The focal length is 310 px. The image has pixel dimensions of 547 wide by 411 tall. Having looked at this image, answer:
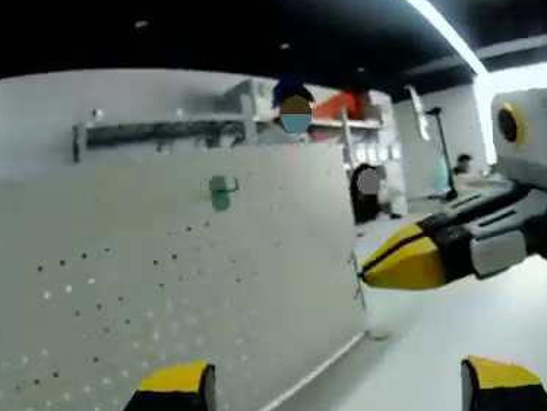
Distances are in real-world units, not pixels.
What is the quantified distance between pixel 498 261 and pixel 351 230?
427mm

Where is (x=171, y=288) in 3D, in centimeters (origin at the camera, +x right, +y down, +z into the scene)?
(-11.7, 9.1, 33.0)

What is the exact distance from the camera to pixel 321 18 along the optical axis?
9.440 feet

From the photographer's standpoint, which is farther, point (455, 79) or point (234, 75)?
point (455, 79)

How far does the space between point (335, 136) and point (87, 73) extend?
3088mm

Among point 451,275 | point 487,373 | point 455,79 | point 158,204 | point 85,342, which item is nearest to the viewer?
point 487,373

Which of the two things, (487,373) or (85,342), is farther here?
(85,342)

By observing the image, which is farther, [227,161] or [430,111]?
[430,111]

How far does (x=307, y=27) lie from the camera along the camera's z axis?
3.00 meters

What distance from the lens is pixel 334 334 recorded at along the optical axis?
0.50 metres

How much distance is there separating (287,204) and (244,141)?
2899 mm

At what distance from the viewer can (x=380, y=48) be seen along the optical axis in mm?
3683

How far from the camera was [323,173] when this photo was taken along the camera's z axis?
0.52 meters

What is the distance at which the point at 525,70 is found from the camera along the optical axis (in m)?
3.47

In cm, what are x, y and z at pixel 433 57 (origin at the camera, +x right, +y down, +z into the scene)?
(237.9, -237.2, 399.6)

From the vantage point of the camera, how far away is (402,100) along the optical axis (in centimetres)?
480.5

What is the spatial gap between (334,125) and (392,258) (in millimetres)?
3756

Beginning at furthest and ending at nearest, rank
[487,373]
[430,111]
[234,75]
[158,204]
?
[234,75]
[430,111]
[158,204]
[487,373]

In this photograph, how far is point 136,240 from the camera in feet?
1.02

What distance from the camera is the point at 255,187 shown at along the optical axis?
0.42 m

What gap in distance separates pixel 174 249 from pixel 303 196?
0.22 m

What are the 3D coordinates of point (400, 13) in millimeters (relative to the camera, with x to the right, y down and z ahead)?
(1330, -2243, 2871)

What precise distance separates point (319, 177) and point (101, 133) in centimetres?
215.7
